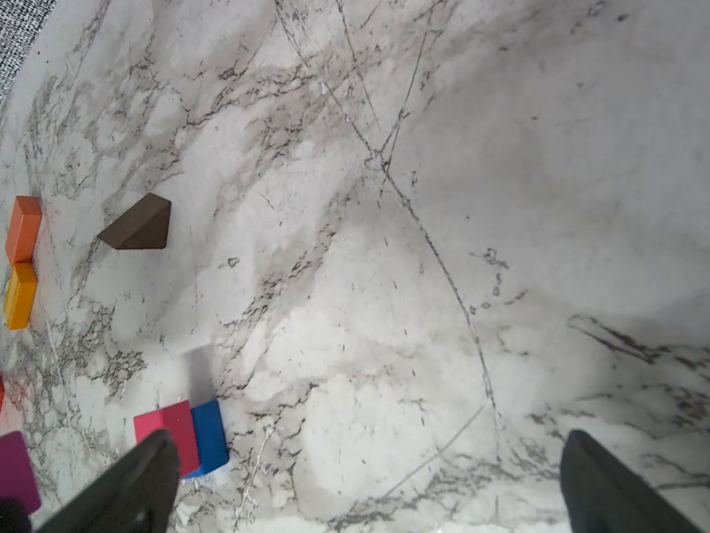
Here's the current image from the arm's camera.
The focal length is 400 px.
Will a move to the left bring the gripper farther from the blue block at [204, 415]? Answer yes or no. no
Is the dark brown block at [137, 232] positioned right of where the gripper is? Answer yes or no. no
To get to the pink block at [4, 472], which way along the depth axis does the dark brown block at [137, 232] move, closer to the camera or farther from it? closer
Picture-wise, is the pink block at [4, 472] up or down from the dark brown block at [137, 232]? down
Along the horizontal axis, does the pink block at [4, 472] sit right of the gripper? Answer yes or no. no
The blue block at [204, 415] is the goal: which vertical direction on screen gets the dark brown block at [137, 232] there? down
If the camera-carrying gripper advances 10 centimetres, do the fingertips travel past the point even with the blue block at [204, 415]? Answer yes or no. yes
